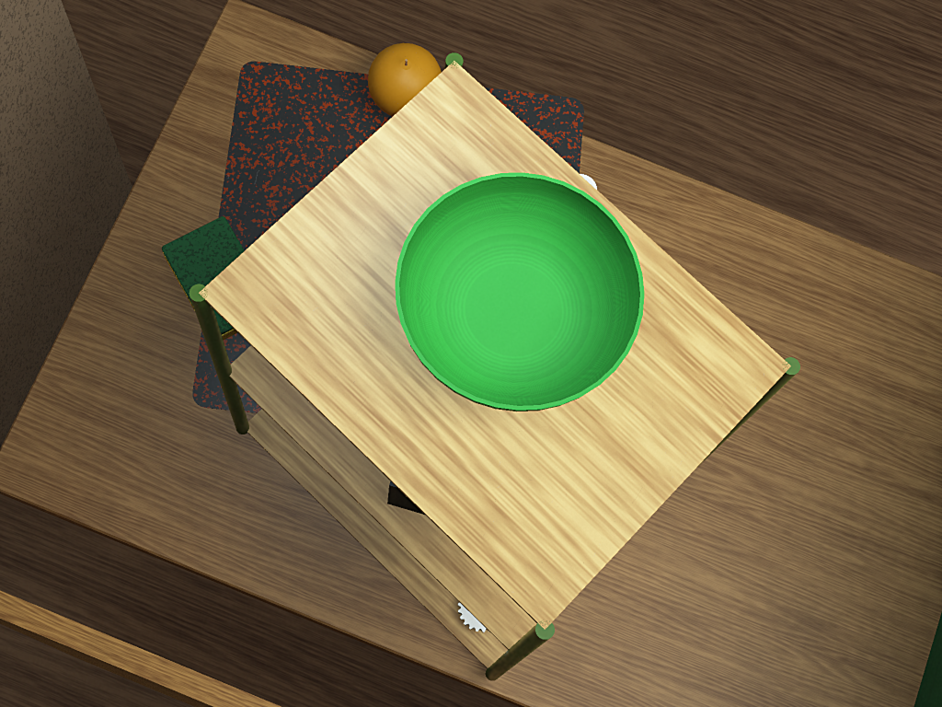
| more remote of point (x=192, y=263) and point (x=800, y=30) | point (x=800, y=30) |
| more remote of point (x=225, y=231) and the bowl @ (x=519, y=292) | point (x=225, y=231) |
| more remote of point (x=926, y=45) and point (x=735, y=445) | point (x=926, y=45) |
| more remote of point (x=229, y=399) and point (x=208, y=182) | point (x=208, y=182) |
